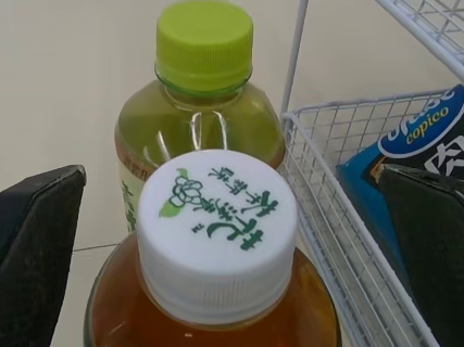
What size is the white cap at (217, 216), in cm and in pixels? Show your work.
Actual size ≈ 3.1 cm
Edges: (217, 150), (217, 323)
Apparent size = 323 - 150 = 173 px
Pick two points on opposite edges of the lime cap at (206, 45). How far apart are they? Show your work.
Actual size ≈ 2.8 cm
Edges: (156, 44), (252, 47)
Apparent size = √((252 - 156)² + (47 - 44)²) = 96 px
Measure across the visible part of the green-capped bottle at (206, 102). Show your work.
Actual size ≈ 5.2 cm
Edges: (115, 127), (259, 89)
Apparent size = √((259 - 115)² + (127 - 89)²) = 149 px
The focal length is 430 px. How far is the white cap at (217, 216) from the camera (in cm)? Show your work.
Depth = focal length × actual size / apparent size = 430 × 3.1 / 173 = 7.7 cm
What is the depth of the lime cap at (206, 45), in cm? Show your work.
Depth = focal length × actual size / apparent size = 430 × 2.8 / 96 = 12.5 cm
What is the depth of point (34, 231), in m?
0.072
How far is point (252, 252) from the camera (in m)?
0.068
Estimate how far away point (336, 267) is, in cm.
23.1
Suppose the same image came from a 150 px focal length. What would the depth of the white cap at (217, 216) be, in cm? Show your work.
Depth = focal length × actual size / apparent size = 150 × 3.1 / 173 = 2.7 cm
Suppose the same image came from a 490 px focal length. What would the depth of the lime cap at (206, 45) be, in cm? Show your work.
Depth = focal length × actual size / apparent size = 490 × 2.8 / 96 = 14.3 cm
